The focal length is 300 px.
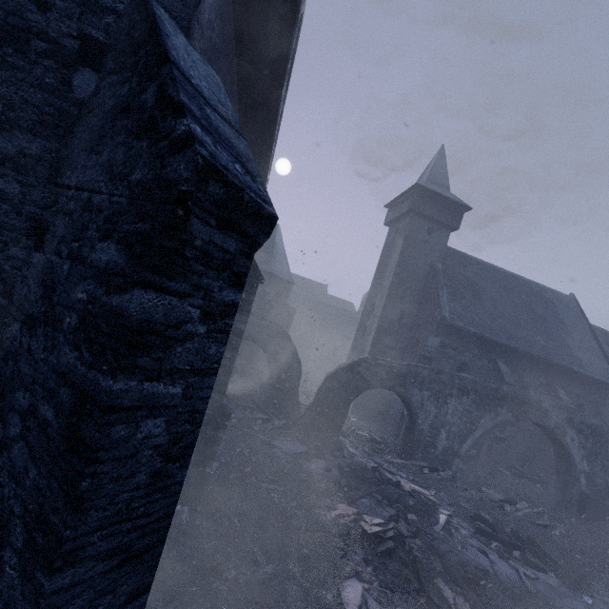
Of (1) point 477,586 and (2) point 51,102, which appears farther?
(1) point 477,586

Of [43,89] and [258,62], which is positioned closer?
[43,89]

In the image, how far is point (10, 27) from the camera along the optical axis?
2.13 m

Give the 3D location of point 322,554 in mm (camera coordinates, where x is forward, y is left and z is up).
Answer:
(5938, -343, -4871)

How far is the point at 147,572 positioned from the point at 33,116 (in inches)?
121

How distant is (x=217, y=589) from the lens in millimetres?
4535

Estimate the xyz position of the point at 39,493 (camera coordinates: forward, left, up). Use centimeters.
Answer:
(150, 130, -93)

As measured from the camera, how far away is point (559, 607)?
6652mm

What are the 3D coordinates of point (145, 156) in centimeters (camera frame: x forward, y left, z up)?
(161, 84, 78)

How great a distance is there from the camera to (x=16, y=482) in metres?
1.61

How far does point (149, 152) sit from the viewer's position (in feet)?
5.24

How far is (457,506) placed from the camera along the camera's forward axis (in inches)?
403

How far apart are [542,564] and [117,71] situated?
45.6ft

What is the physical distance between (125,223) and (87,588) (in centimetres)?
181

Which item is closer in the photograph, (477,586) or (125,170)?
(125,170)

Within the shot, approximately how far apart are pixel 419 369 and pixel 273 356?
633cm

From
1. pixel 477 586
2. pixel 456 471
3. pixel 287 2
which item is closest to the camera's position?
pixel 287 2

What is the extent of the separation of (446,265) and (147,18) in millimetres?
21578

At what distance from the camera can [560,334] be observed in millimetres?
20594

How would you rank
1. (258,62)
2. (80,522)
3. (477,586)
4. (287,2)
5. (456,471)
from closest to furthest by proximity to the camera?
(80,522) → (287,2) → (258,62) → (477,586) → (456,471)

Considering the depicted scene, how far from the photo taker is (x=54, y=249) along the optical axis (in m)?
1.97

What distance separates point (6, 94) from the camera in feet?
6.95

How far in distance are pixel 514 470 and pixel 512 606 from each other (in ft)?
46.1
